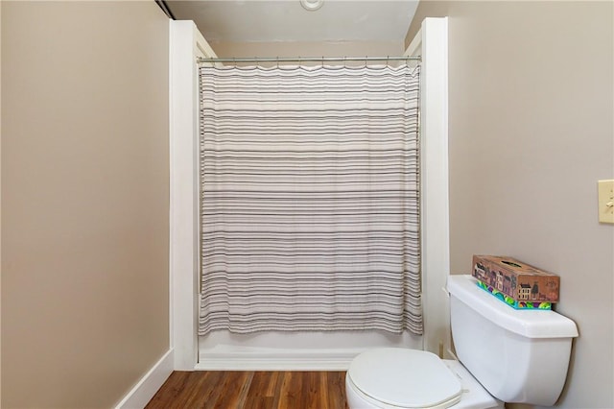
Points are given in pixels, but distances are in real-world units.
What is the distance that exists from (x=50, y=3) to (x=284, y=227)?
1.32 meters

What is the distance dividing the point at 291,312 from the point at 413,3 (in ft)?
7.20

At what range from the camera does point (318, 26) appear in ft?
7.30

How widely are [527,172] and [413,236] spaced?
0.80 m

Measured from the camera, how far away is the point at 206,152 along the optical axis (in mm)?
1769

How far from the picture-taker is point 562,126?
0.85 m

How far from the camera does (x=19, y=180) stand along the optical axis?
0.85 m

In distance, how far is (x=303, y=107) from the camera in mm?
1753

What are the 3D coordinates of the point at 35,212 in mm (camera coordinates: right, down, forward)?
(-820, 25, 889)

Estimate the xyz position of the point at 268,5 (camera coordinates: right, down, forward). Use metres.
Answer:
(-0.27, -1.36, 2.01)

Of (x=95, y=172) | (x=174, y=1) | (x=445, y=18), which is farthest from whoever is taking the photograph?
(x=174, y=1)

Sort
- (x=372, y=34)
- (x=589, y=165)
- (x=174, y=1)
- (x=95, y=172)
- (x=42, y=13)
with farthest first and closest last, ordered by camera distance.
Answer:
(x=372, y=34) > (x=174, y=1) > (x=95, y=172) > (x=42, y=13) > (x=589, y=165)

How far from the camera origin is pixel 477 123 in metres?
1.32

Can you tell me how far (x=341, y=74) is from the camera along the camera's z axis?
1.75m

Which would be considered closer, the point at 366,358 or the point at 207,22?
the point at 366,358

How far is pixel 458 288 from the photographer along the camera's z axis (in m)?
1.11

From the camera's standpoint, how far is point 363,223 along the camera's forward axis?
5.74ft

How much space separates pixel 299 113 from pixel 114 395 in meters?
1.64

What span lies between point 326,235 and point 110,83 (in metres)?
1.28

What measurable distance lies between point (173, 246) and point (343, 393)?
1249mm

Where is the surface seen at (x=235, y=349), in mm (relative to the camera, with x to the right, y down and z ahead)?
(-440, 895, 1807)

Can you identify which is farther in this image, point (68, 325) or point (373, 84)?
point (373, 84)

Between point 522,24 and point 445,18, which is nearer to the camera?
point 522,24
